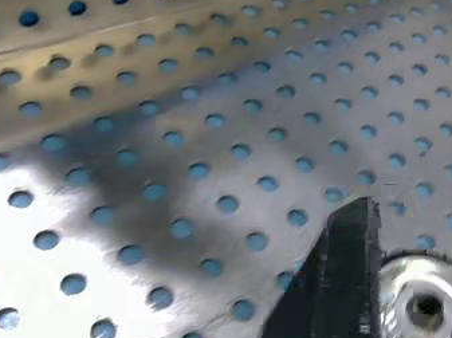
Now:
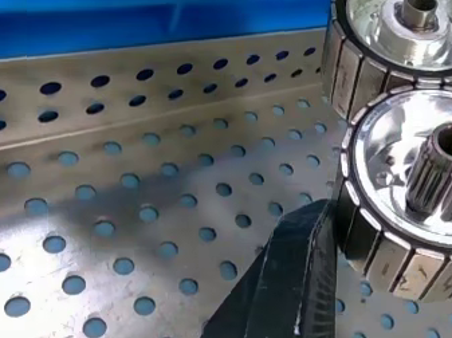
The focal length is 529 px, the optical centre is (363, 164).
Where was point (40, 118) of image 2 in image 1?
[73, 9]
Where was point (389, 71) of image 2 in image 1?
moved
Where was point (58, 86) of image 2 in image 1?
out of view
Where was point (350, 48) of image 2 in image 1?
moved
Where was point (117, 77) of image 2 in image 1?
out of view
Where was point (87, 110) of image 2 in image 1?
out of view
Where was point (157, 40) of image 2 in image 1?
out of view
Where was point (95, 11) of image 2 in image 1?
out of view
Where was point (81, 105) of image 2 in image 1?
out of view
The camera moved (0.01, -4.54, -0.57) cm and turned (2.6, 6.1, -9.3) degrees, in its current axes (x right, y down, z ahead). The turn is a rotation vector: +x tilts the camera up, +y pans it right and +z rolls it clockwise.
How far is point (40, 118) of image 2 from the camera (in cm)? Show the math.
In image 1: (73, 9)
Lens distortion: small
Without the rotation = (73, 9) rotated by (-2.6, -6.1, 9.3) degrees = (30, -26)
Disparity in y = -26 − 118 = -144 px
Pixels from centre = -26 − 164 = -190 px
Depth = (focal length × move down − pixels from centre × move ahead) ÷ disparity = (529 × (-4.54) − (-190) × (-0.57)) ÷ (-144) = (-2401.66 − 108.3) ÷ (-144) = -2509.96 ÷ (-144) = 17.4 cm
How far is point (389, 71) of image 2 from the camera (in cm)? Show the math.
In image 1: it moved, so can't triangulate
Estimated depth ≈ 10.2 cm
